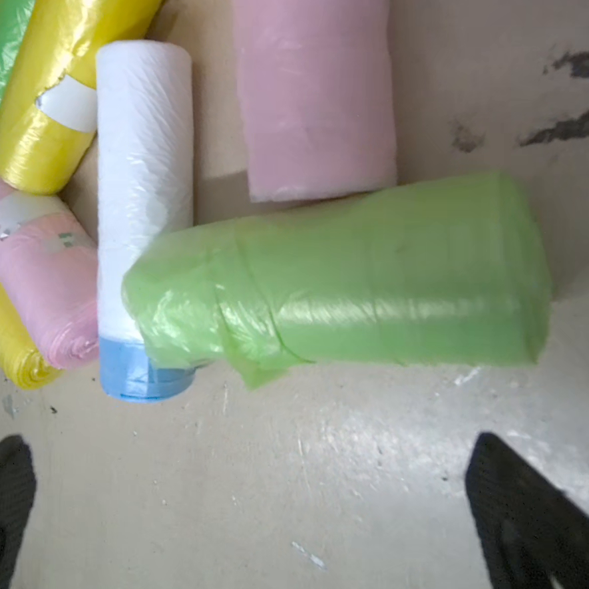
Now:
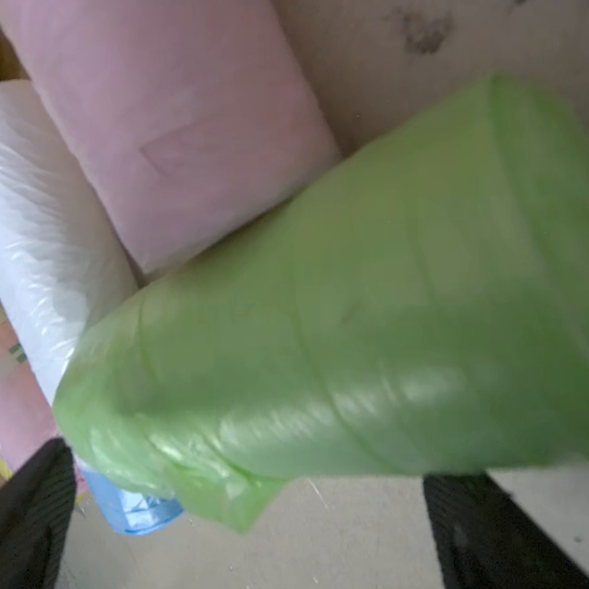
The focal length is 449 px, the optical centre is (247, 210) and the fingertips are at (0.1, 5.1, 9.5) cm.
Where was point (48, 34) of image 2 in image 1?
[277, 46]
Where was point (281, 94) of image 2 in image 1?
[385, 137]
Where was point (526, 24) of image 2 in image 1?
[519, 158]
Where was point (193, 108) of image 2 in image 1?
[342, 121]
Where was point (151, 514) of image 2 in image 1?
[146, 388]
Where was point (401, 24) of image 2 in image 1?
[456, 129]
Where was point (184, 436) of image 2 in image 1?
[253, 305]
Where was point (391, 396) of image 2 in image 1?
[411, 309]
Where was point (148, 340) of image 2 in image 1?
[246, 245]
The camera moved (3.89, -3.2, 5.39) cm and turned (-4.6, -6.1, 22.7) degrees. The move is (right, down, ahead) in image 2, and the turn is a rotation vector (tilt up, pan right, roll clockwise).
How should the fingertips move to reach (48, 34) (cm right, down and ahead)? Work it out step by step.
Same point in image 1: (277, 46)
Lens distortion: small
Without the rotation = (277, 46) rotated by (4.6, 6.1, -22.7) degrees = (250, -5)
Disparity in x = 250 − 48 = 202 px
Pixels from centre = 250 − 247 = 3 px
Depth = (focal length × move right − pixels from centre × move ahead) / disparity = (449 × 3.89 − 3 × 5.39) / 202 = (1746.61 − 16.17) / 202 = 1730.44 / 202 = 8.6 cm
Right of the camera ≈ -3.8 cm
Down from the camera ≈ -3.1 cm
Offset = (right, down, depth) − fingertips = (-3.8, -3.1, 8.6) − (0.1, 5.1, 9.5) = (-3.9, -8.2, -0.9) cm
Between the fingers? no
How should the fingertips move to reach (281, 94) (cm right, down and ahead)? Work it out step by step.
Same point in image 1: (385, 137)
Lens distortion: small
Without the rotation = (385, 137) rotated by (4.6, 6.1, -22.7) degrees = (392, 37)
Disparity in x = 392 − 281 = 111 px
Pixels from centre = 392 − 247 = 145 px
Depth = (focal length × move right − pixels from centre × move ahead) / disparity = (449 × 3.89 − 145 × 5.39) / 111 = (1746.61 − 781.55) / 111 = 965.06 / 111 = 8.7 cm
Right of the camera ≈ 0.7 cm
Down from the camera ≈ -2.1 cm
Offset = (right, down, depth) − fingertips = (0.7, -2.1, 8.7) − (0.1, 5.1, 9.5) = (0.6, -7.2, -0.8) cm
Between the fingers? no
